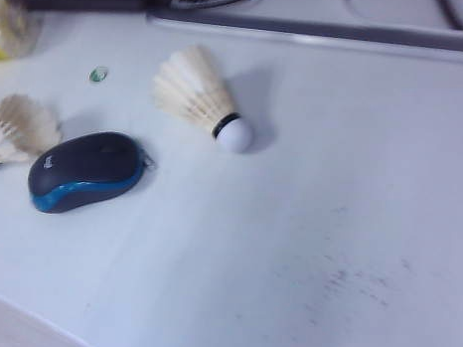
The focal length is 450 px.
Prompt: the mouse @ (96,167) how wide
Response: 0.054 metres.

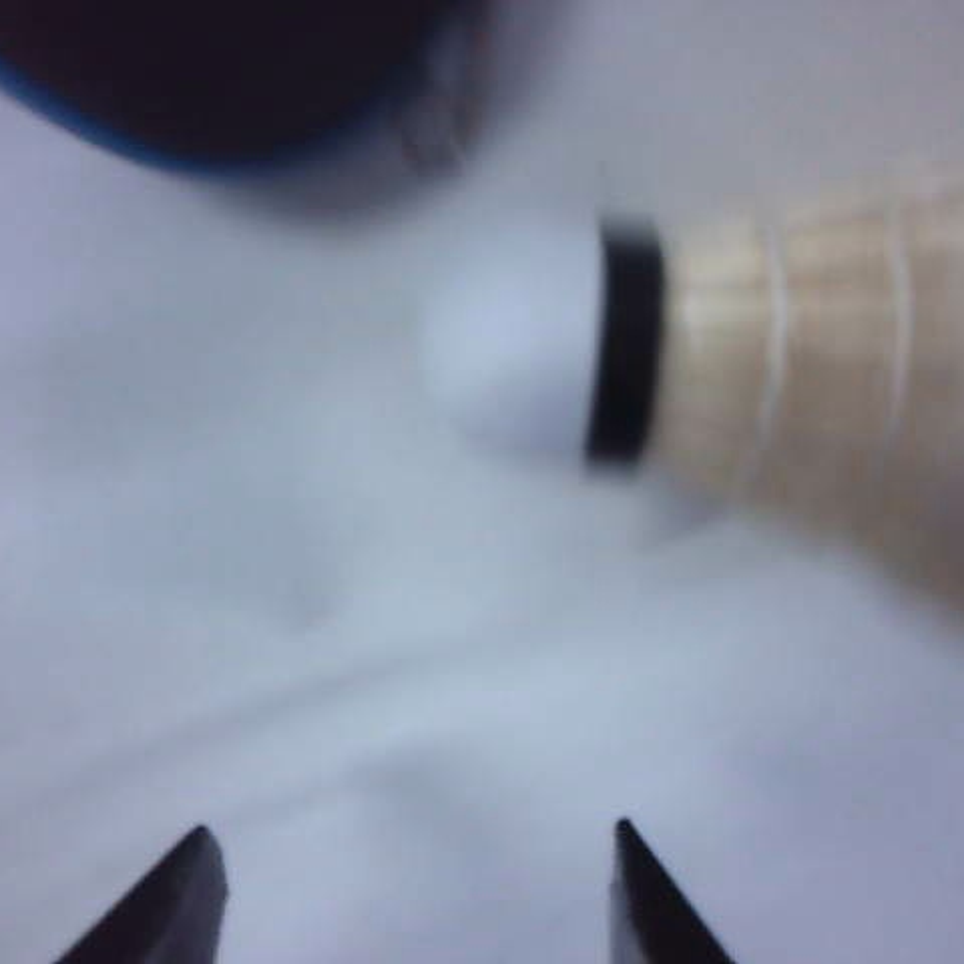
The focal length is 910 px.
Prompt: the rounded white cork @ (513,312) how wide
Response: 0.023 metres.

